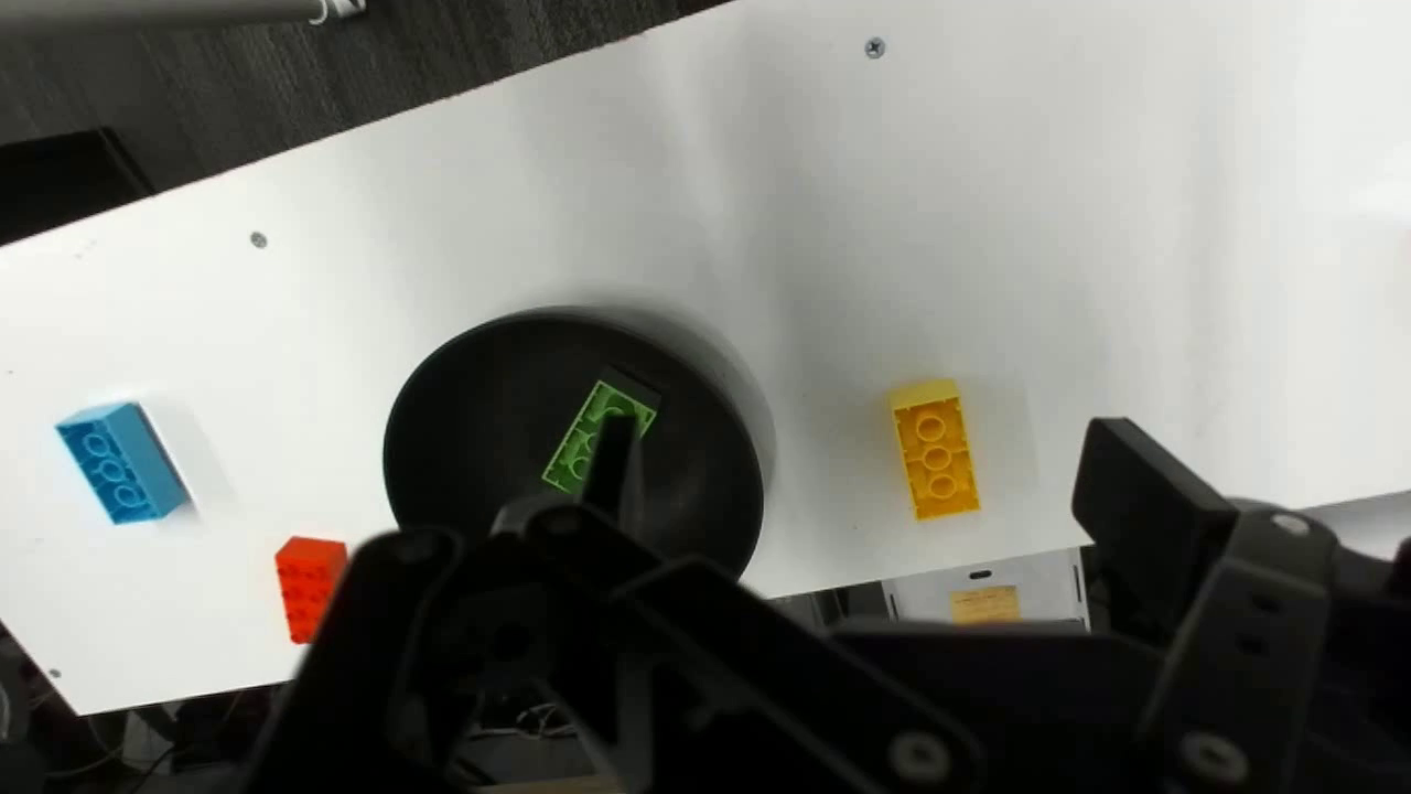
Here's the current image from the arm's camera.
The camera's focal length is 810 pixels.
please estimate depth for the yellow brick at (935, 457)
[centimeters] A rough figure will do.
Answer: Looks like 39cm.
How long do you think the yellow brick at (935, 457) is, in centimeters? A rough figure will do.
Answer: I'd guess 7cm.
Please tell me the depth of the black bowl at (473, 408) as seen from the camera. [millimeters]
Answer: The camera is 395mm from the black bowl at (473, 408).
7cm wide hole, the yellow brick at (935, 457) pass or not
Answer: yes
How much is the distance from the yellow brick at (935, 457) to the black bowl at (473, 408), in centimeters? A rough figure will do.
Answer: Roughly 23cm.
